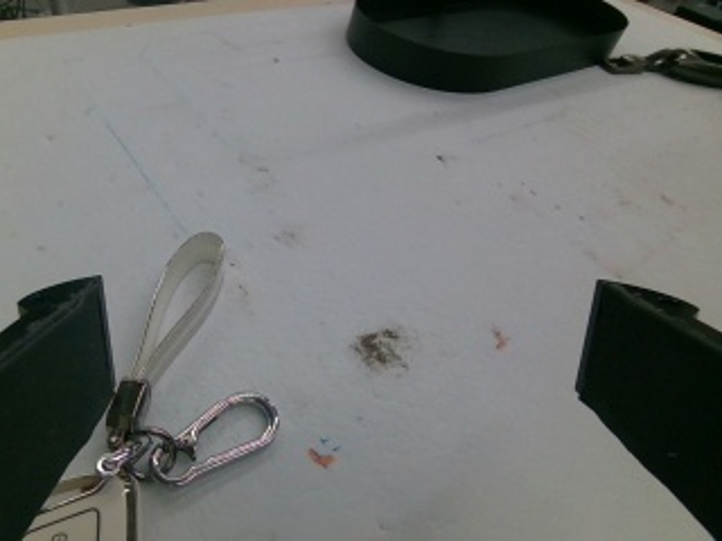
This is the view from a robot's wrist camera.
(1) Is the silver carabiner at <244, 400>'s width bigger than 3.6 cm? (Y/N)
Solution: N
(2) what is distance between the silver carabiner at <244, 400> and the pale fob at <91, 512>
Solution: 6 cm
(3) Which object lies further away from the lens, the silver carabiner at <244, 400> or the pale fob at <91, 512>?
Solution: the silver carabiner
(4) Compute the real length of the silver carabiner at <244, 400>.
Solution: 5 cm
